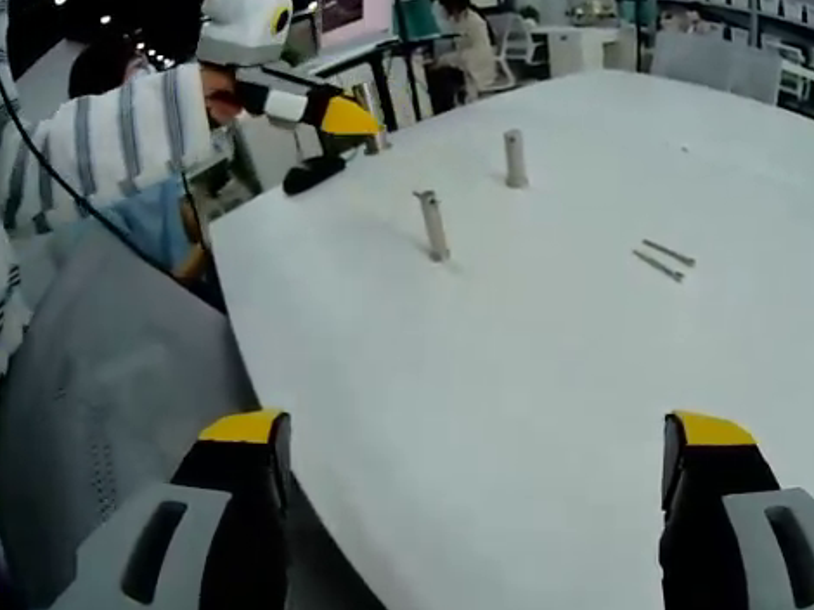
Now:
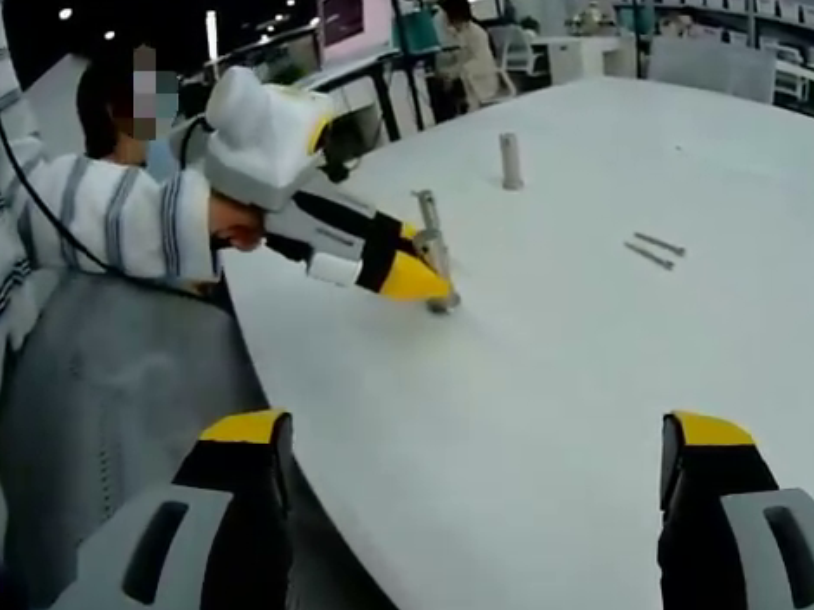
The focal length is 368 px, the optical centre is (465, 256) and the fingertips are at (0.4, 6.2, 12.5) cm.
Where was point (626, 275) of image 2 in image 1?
[632, 282]
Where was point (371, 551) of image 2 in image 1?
[368, 552]
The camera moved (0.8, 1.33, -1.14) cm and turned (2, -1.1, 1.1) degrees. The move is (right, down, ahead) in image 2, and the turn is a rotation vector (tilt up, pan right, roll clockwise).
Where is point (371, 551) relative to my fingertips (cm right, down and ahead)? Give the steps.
Match in image 1: (368, 552)
Lens distortion: too large to triangulate
Estimated depth ≈ 13.6 cm
Right of the camera ≈ -4.7 cm
Down from the camera ≈ 14.9 cm
From the fingertips = (right, down, depth) - fingertips = (-4.7, 14.9, 13.6) - (0.4, 6.2, 12.5) = (-5.1, 8.7, 1.1) cm
Between the fingers? no
